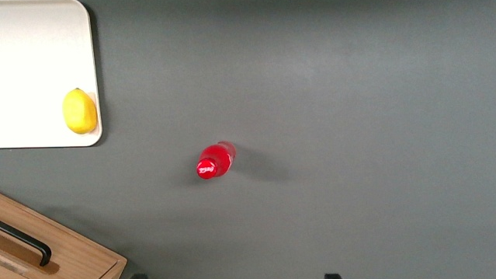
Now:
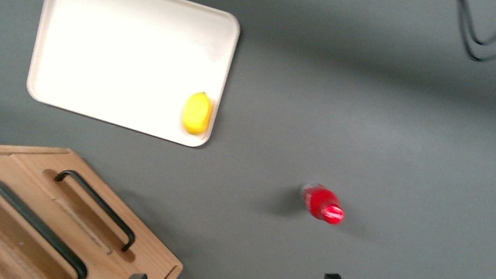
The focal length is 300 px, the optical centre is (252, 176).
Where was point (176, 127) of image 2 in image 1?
[68, 131]
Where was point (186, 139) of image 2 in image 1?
[82, 139]
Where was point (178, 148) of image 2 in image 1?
[80, 151]
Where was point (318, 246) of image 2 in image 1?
[247, 202]
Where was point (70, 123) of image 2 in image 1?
out of view
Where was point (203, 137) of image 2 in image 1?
[98, 132]
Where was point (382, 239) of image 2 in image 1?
[306, 175]
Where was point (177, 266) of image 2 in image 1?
[119, 262]
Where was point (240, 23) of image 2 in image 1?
[84, 4]
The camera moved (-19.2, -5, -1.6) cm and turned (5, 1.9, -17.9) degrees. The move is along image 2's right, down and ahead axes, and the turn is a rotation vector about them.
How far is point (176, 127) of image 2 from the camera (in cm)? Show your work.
Match in image 1: (68, 131)
Lens distortion: small
Corrected for the turn = (68, 131) rotated by (-5, -1.9, 17.9) degrees = (77, 101)
Disparity in x = 77 - 176 = -99 px
Pixels from centre = 77 - 252 = -175 px
Depth = (focal length * move right - pixels from centre * move ahead) / disparity = (300 * (-19.2) - (-175) * (-1.6)) / (-99) = (-5760 - 280) / (-99) = -6040 / (-99) = 61.0 cm
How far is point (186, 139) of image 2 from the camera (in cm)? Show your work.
Match in image 1: (82, 139)
Lens distortion: small
Corrected for the turn = (82, 139) rotated by (-5, -1.9, 17.9) degrees = (87, 112)
Disparity in x = 87 - 186 = -99 px
Pixels from centre = 87 - 252 = -165 px
Depth = (focal length * move right - pixels from centre * move ahead) / disparity = (300 * (-19.2) - (-165) * (-1.6)) / (-99) = (-5760 - 264) / (-99) = -6024 / (-99) = 60.8 cm
